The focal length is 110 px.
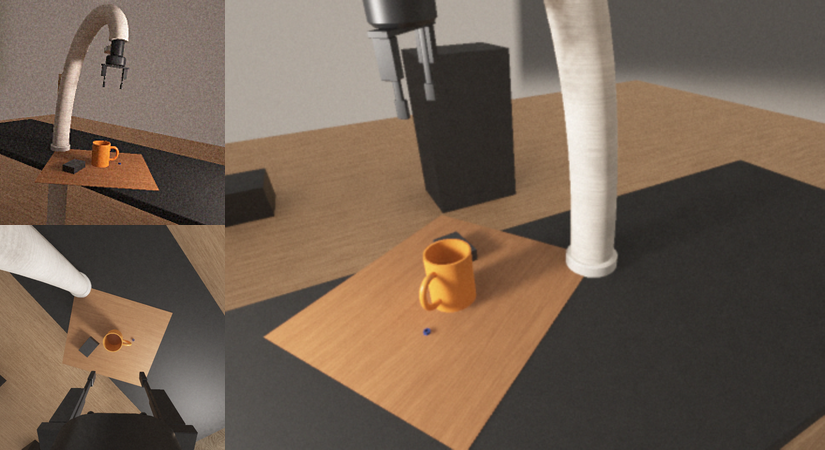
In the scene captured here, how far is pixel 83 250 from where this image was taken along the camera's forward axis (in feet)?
1.34

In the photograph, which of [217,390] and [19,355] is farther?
[19,355]

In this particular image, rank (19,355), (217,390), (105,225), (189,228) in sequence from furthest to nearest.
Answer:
1. (19,355)
2. (189,228)
3. (217,390)
4. (105,225)

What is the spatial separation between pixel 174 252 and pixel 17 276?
2.021 feet

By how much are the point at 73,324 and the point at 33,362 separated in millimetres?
1458

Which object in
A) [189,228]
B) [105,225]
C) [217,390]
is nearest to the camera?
[105,225]

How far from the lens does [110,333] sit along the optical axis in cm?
37.0

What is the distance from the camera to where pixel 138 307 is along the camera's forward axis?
1.401ft

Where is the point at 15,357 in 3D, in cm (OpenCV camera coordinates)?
(-134.6, 28.7, 153.0)

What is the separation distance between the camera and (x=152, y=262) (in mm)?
392

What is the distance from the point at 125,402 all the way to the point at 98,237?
1.75 metres

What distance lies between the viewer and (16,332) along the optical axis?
4.755 feet

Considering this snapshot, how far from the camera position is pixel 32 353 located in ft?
4.90

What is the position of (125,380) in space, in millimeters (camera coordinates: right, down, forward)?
(63, 211, 501)

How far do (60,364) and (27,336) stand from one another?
1.854 feet

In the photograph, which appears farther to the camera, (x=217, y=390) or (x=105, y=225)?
(x=217, y=390)

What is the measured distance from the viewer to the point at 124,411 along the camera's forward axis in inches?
61.02

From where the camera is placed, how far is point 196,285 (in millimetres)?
392

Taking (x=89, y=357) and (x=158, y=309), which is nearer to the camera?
(x=158, y=309)

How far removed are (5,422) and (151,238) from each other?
2.98m

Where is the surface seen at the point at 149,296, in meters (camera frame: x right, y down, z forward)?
(0.149, -0.162, 0.416)

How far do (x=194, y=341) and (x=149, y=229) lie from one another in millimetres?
456

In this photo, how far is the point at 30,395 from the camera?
5.403 feet
